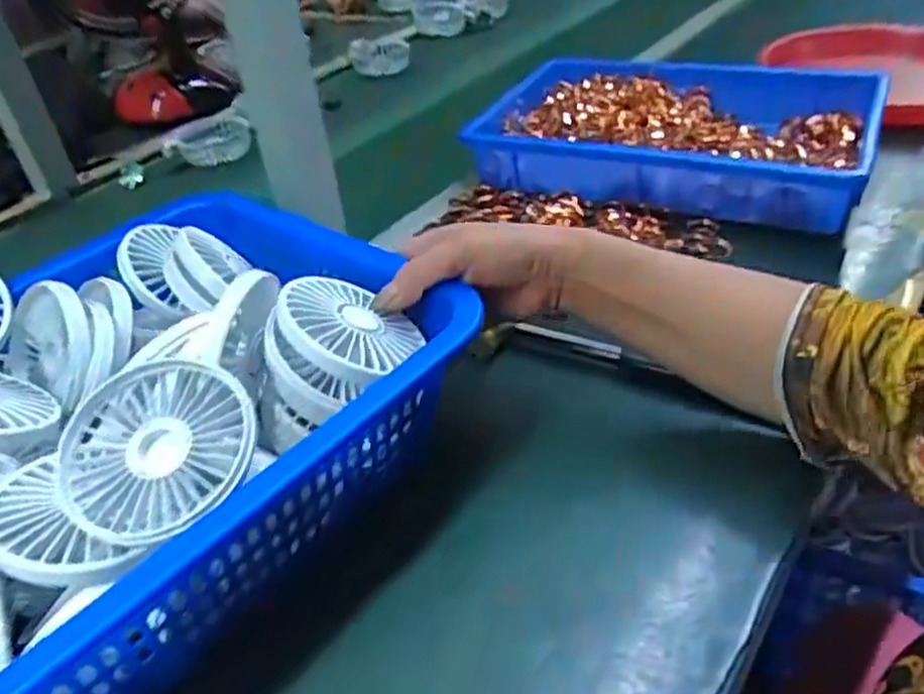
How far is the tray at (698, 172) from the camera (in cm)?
79.9
